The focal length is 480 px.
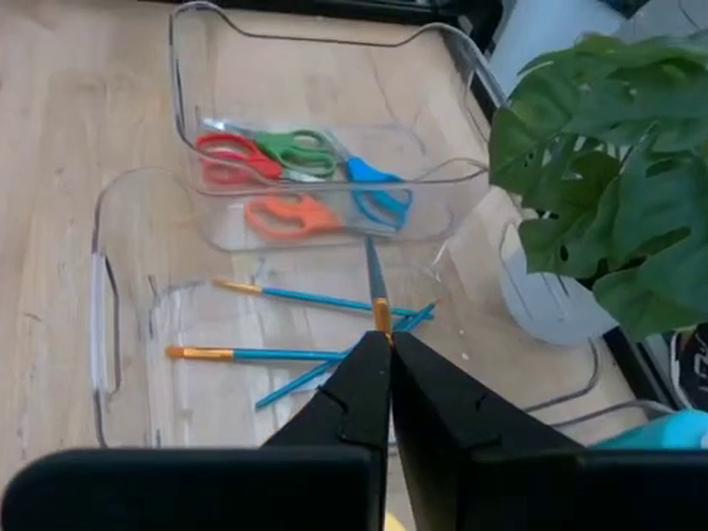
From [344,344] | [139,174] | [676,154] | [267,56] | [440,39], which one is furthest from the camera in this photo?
[440,39]

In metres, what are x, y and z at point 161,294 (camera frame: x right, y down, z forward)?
(-0.136, 0.020, 0.333)

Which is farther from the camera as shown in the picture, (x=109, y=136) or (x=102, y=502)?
(x=109, y=136)

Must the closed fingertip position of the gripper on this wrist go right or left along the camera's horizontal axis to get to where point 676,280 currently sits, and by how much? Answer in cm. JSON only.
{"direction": "right", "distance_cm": 14.3}

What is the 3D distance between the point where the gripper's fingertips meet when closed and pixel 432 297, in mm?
287

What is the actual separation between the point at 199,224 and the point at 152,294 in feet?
0.23

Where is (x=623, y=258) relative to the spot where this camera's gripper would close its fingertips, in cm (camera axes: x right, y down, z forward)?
(12.3, -2.2, 12.5)

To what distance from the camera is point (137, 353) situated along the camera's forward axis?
30.6cm

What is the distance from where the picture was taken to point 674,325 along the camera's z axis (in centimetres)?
24.4

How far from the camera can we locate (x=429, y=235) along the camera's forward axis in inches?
16.80

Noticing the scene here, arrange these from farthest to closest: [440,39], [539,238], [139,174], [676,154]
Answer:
[440,39] > [139,174] > [539,238] > [676,154]

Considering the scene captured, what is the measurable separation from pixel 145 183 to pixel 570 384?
37.3 cm

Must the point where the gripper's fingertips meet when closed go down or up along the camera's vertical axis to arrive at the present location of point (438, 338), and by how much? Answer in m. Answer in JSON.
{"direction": "down", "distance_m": 0.037}

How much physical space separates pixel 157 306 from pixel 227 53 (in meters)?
0.30

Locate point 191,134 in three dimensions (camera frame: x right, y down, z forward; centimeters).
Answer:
(-14.6, -11.7, 42.2)

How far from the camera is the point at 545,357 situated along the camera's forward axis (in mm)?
384

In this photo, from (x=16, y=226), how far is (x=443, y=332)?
1.061 feet

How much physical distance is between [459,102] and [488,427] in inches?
21.34

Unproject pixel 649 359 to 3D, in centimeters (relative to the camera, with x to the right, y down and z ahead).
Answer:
(24.3, 7.7, 39.8)

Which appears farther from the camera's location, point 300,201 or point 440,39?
point 440,39

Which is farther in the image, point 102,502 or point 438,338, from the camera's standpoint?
point 438,338

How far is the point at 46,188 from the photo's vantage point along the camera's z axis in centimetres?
35.7

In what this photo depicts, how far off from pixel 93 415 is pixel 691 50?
381 millimetres

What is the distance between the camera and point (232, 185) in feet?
1.31

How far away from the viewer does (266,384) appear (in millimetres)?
317

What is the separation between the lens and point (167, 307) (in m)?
0.33

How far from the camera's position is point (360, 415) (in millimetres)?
67
